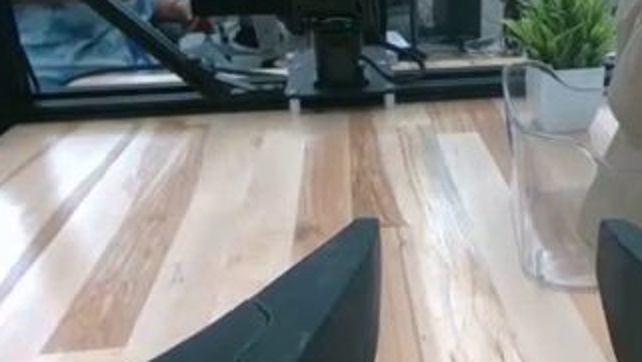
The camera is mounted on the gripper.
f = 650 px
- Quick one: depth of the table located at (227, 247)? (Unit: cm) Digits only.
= 48.7
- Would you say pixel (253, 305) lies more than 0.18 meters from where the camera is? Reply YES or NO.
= NO
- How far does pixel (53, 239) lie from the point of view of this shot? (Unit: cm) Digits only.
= 52.0
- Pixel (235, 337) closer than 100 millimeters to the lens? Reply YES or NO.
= YES
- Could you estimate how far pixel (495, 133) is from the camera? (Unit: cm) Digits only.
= 64.3
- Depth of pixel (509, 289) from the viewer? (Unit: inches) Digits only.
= 16.0
